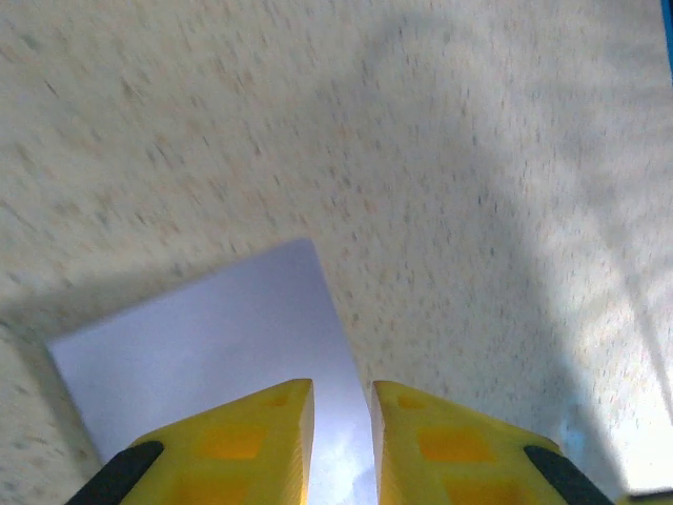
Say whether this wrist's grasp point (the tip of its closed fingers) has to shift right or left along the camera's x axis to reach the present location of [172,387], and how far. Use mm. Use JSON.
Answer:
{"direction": "left", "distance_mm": 58}

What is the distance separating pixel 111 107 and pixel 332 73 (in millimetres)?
97

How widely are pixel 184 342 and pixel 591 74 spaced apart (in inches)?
15.15

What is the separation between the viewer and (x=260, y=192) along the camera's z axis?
16.4cm

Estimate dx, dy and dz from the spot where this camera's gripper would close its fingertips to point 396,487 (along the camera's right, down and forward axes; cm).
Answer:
(0.8, 0.0, -3.3)

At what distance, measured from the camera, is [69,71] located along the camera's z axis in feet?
0.42

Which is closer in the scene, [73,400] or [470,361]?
[73,400]

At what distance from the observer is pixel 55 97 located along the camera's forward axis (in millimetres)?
127

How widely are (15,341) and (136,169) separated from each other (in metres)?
0.06

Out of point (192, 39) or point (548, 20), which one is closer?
point (192, 39)

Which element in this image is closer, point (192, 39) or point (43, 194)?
point (43, 194)

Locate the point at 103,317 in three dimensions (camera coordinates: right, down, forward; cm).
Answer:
(-7.5, 2.1, 13.0)

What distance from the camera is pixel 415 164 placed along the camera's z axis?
0.22 m

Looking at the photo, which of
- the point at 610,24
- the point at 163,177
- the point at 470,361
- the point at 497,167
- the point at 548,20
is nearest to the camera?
the point at 163,177

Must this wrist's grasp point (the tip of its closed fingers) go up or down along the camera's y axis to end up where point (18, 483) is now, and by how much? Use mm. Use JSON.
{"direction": "down", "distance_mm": 32}

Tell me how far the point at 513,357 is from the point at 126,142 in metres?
0.24

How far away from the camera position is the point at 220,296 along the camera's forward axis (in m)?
0.15

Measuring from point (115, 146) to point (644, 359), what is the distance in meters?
0.44

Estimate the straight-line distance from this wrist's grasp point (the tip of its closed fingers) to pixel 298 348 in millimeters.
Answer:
78

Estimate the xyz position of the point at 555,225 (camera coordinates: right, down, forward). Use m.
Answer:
(0.158, -0.019, 0.293)

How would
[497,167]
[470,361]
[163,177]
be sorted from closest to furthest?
1. [163,177]
2. [470,361]
3. [497,167]

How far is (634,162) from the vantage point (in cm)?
38.5

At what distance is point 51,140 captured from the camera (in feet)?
0.41

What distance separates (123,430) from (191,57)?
133 mm

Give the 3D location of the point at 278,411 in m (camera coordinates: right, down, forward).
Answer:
(-0.011, 0.029, 0.074)

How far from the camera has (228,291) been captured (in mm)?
154

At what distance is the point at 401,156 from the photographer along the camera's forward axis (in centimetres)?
21.0
